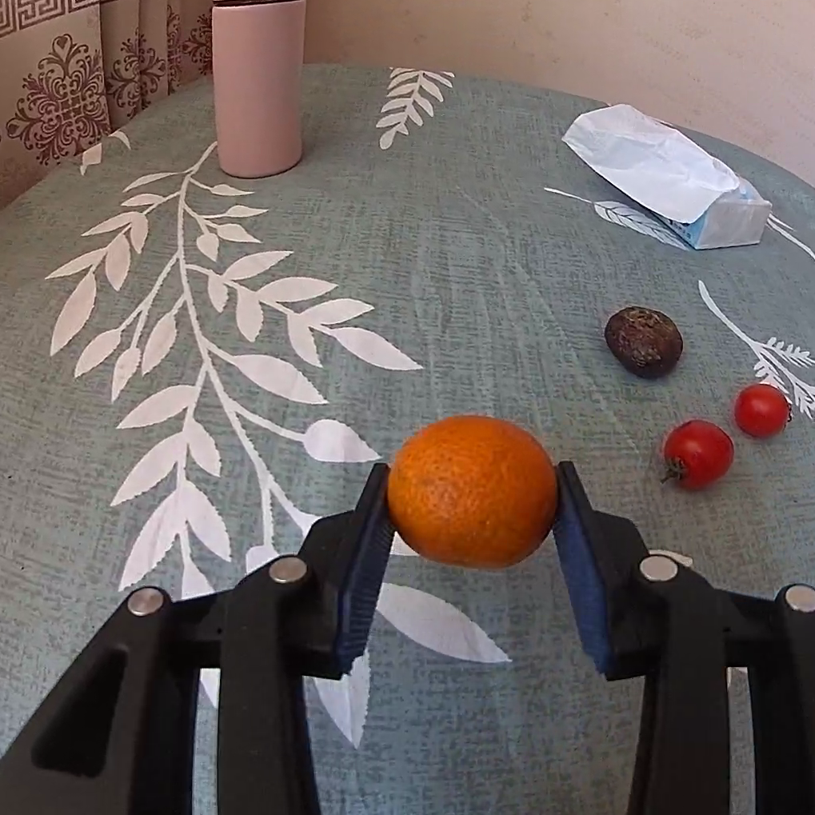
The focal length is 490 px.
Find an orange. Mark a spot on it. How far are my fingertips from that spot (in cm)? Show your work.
Where the fingertips would meet: at (471, 478), depth ≈ 13.1 cm
Orange: at (472, 490), depth ≈ 9.7 cm
Forward = object depth − fingertip depth = 9.7 − 13.1 = -3.4 cm
Right of the fingertips ≈ 0.0 cm
Down from the fingertips ≈ -0.6 cm
Straight-line distance = √(forward² + right² + down²) = √((-3.4)² + 0.0² + (-0.6)²) = 3.5 cm
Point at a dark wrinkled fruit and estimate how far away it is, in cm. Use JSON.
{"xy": [645, 341], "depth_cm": 21.9}
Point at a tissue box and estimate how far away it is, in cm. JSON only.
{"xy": [686, 181], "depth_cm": 30.5}
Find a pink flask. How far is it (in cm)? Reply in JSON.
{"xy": [257, 60], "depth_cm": 25.6}
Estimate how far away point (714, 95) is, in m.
0.951
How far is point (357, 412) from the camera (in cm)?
18.5
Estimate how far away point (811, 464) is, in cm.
20.1
